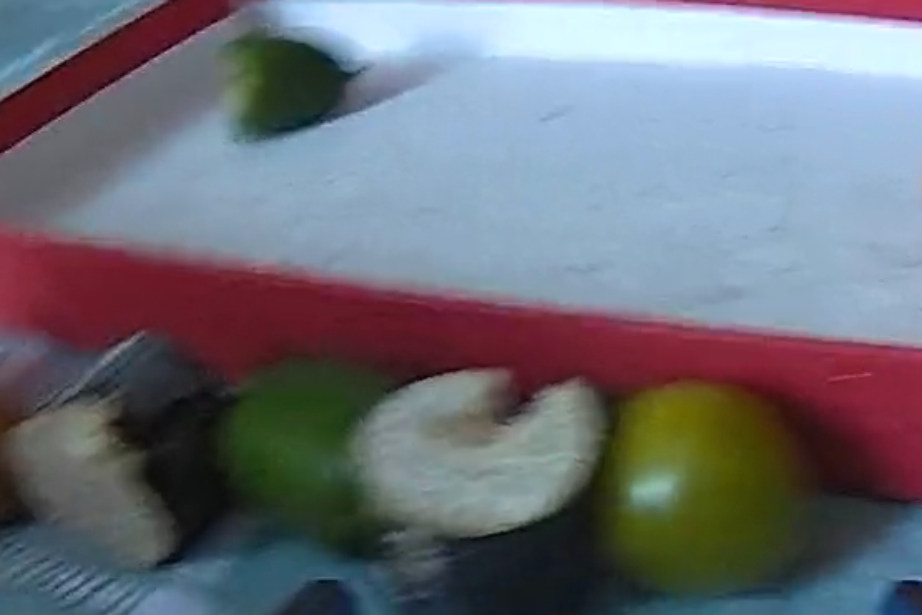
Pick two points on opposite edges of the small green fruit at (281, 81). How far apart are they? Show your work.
Real size ≈ 3.7 cm
Endpoints: (230, 81), (354, 81)
Size in pixels = 354 - 230 = 124 px
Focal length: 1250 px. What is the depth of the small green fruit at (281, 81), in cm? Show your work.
Distance = focal length * real size / size in pixels = 1250 * 3.7 / 124 = 37.3 cm
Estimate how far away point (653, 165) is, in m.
0.32
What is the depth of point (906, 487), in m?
0.20
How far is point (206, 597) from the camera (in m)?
0.20
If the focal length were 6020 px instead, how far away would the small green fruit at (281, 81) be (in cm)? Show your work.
Distance = focal length * real size / size in pixels = 6020 * 3.7 / 124 = 179.6 cm
